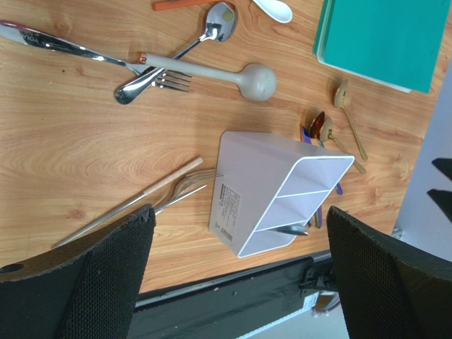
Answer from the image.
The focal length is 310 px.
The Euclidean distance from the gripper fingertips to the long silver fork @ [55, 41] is 22.7cm.
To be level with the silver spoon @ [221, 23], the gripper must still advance 26.4cm.
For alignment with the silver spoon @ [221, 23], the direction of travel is left.
